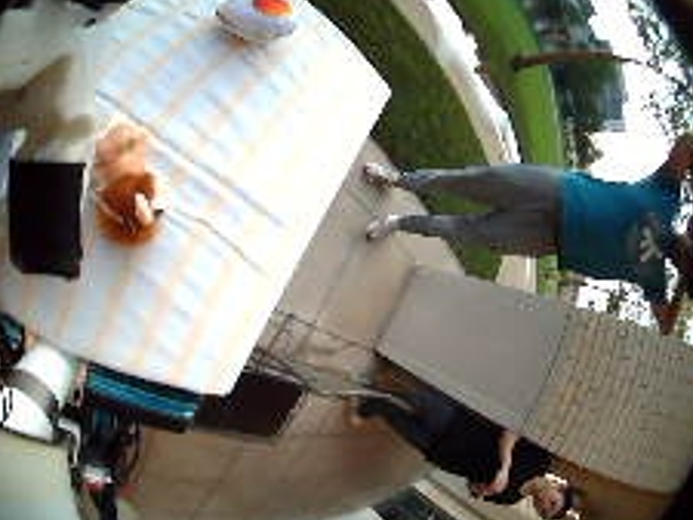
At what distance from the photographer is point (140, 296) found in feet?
0.771

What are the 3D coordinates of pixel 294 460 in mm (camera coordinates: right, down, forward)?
(-389, 1725, 1555)

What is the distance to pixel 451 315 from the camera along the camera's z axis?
154.3cm

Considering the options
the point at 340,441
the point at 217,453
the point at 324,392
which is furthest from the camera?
the point at 340,441

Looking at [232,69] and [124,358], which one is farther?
[232,69]

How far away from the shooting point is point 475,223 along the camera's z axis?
102.7cm

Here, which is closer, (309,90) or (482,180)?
(309,90)

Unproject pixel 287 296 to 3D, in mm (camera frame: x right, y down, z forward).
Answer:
(-315, 204, 1221)

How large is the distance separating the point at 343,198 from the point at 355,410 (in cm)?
153.7

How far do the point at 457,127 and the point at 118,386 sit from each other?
9.219 ft

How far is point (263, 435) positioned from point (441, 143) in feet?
7.854

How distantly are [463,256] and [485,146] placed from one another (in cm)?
134.7

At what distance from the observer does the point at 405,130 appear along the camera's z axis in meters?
1.570

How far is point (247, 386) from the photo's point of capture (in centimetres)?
66.3

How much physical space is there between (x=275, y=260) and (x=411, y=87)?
1916 mm

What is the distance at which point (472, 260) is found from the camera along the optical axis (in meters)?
2.529

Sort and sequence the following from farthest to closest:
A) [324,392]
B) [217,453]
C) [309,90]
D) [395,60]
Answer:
1. [395,60]
2. [217,453]
3. [324,392]
4. [309,90]

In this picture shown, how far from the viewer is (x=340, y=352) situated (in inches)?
61.45

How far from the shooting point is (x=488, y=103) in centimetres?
240.5

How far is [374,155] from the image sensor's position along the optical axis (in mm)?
1429

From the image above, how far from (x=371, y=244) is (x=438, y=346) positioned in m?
0.835

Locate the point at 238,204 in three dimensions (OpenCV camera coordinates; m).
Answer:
(-0.155, -0.081, 0.306)

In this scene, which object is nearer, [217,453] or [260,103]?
[260,103]
